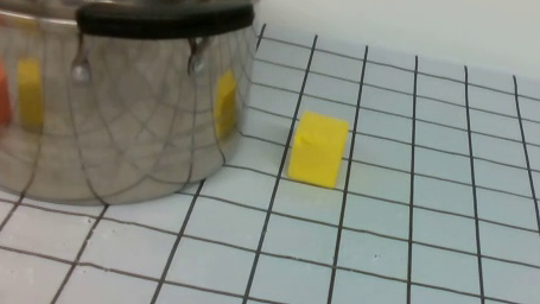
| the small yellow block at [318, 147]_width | 0.040 m. |
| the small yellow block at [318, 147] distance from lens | 0.569 m. |
